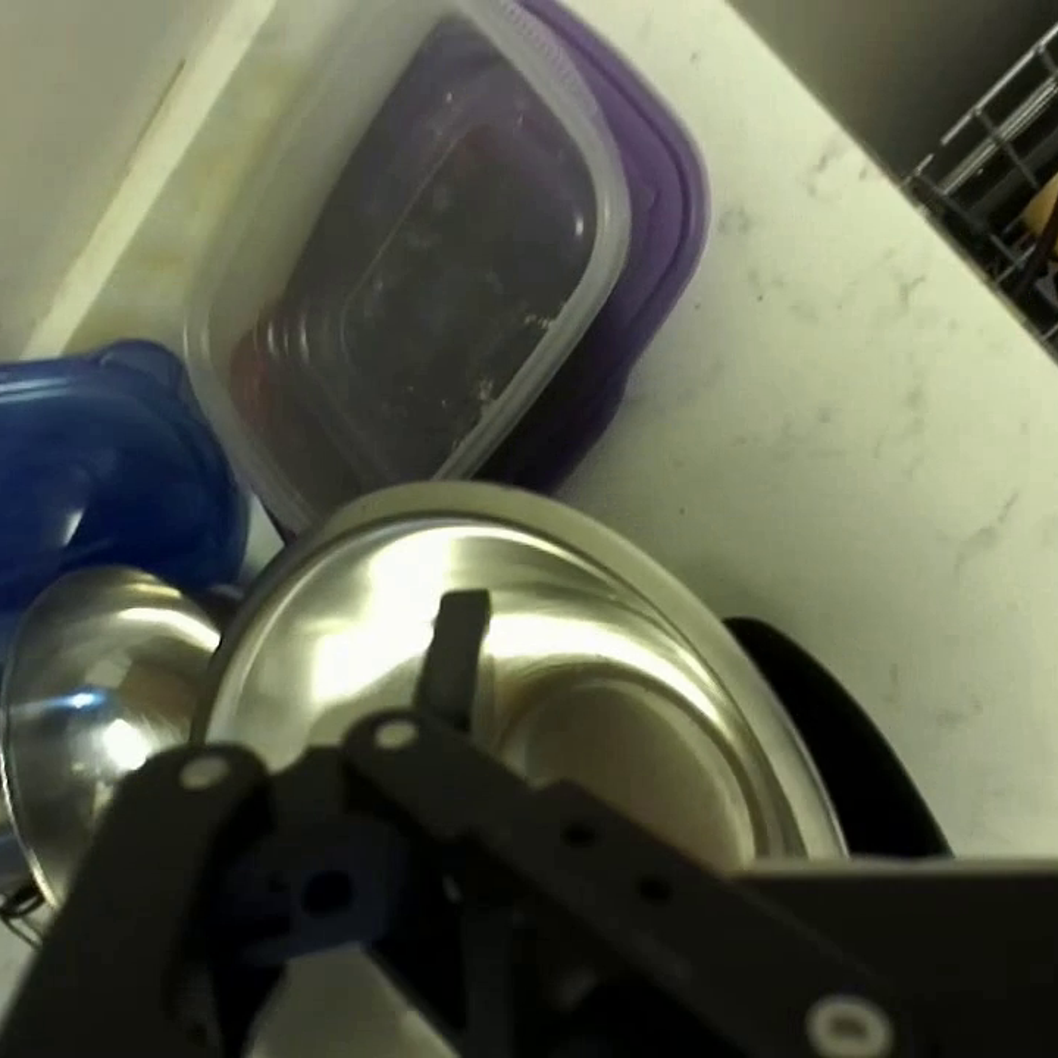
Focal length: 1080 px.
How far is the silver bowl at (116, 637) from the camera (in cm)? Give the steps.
True span ≈ 14.5 cm
Opposite edges: (7, 804), (175, 588)
Apparent span = sqrt((175 - 7)^2 + (804 - 588)^2) = 274 px
Depth = focal length * true span / apparent span = 1080 * 14.5 / 274 = 57.2 cm
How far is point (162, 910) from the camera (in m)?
0.088
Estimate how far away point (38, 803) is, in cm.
55.7
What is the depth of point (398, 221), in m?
0.466
